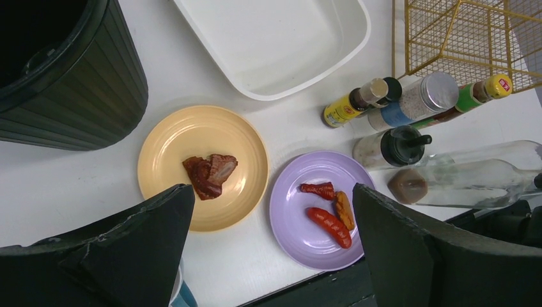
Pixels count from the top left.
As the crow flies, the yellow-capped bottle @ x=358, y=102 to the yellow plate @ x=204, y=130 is 247 mm.
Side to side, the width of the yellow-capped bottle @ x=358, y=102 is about 35 mm.
